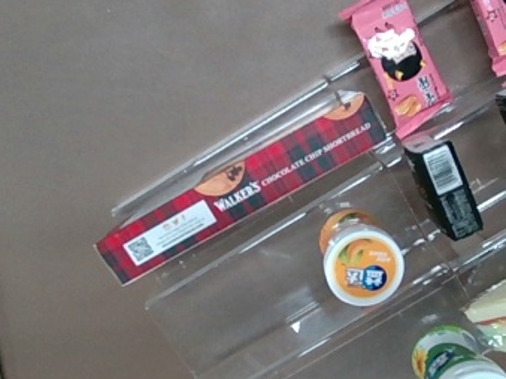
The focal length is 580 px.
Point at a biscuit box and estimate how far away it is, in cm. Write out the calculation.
Pixel: (151, 239)
Endpoints: (107, 263), (375, 115)
Size in the image = sqrt((375 - 107)^2 + (263 - 115)^2) = 306 px
True size: about 23.5 cm
Depth = focal length * true size / size in the image = 580 * 23.5 / 306 = 44.5 cm
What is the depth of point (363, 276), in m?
0.397
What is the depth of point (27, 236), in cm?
55.1
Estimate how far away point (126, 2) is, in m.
0.516
